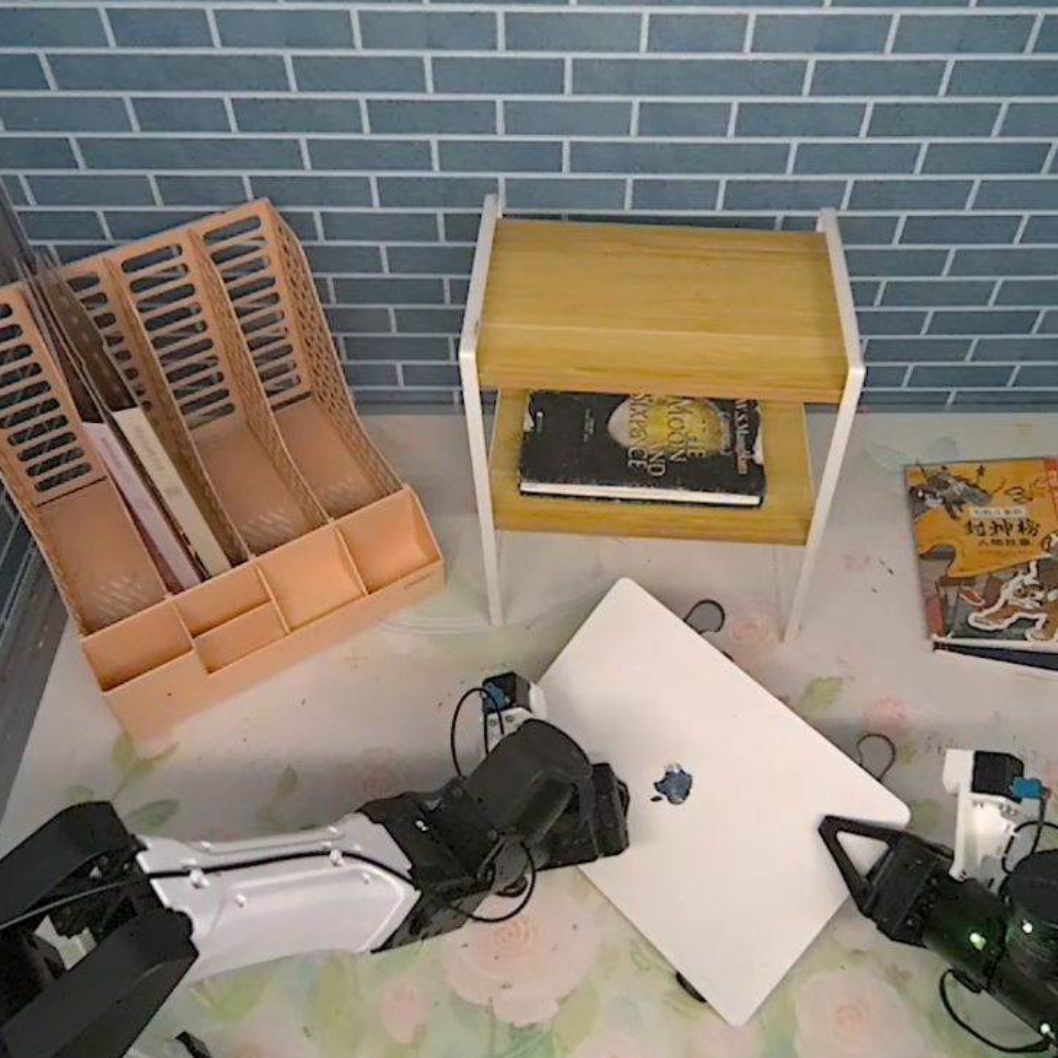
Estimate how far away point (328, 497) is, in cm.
115.5
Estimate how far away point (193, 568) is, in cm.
95.4
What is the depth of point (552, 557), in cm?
109.9
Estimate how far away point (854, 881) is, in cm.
75.0
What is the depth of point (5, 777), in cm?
95.3
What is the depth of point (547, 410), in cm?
98.3
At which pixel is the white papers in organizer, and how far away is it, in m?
(181, 541), 0.930 m
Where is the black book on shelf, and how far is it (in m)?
(574, 445), 0.961 m
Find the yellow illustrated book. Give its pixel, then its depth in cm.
(1006, 551), 108.5 cm
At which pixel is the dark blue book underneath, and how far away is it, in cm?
(1016, 655), 102.4 cm
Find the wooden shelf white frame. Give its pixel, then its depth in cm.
(763, 313), 84.2 cm
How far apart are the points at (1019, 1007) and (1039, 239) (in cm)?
75.4
